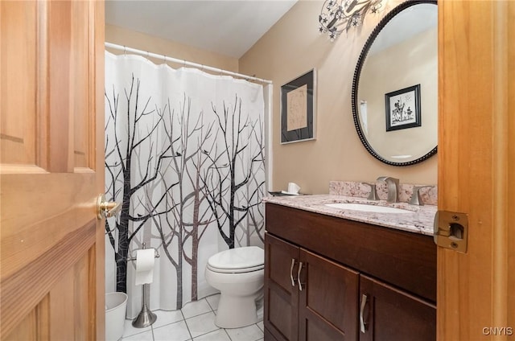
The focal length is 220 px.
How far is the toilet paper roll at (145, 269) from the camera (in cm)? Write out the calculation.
Edge pixels: (145, 248), (144, 284)
Physical size ≈ 24.0 cm
Size in pixels = √((145 - 144)² + (284 - 248)²) = 36 px
Distance = focal length · physical size / size in pixels = 220 · 24.0 / 36 = 146.7 cm
